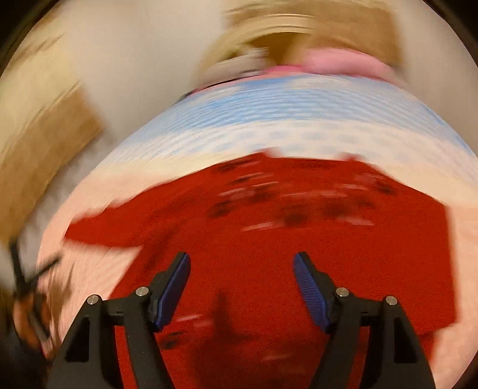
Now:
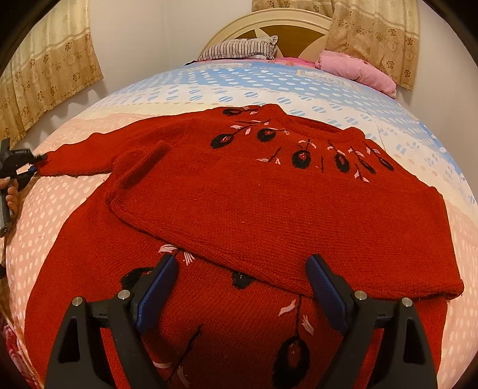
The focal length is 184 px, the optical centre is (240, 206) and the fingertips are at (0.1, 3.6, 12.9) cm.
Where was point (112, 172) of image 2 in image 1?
[140, 247]
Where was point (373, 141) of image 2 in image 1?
[374, 164]
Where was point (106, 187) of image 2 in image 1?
[138, 266]
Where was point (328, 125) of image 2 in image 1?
[325, 160]
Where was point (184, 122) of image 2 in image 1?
[192, 187]
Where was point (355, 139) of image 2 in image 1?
[354, 169]
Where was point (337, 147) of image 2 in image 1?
[335, 187]
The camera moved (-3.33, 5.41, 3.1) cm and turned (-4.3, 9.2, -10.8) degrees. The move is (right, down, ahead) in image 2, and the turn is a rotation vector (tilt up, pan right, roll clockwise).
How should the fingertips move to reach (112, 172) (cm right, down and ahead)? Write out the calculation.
Same point in image 1: (140, 247)
Lens distortion: too large to triangulate
Depth by eye ≈ 16.3 cm
Right of the camera ≈ -14.0 cm
Down from the camera ≈ -3.8 cm
From the fingertips = (right, down, depth) - fingertips = (-14.0, -3.8, 16.3) - (0.1, 3.6, 12.9) = (-14.1, -7.4, 3.4) cm
Between the fingers? no
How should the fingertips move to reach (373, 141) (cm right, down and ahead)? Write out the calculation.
Same point in image 1: (374, 164)
Lens distortion: too large to triangulate
Depth by eye ≈ 21.8 cm
Right of the camera ≈ 20.7 cm
Down from the camera ≈ -10.1 cm
From the fingertips = (right, down, depth) - fingertips = (20.7, -10.1, 21.8) - (0.1, 3.6, 12.9) = (20.6, -13.7, 8.9) cm
Between the fingers? no
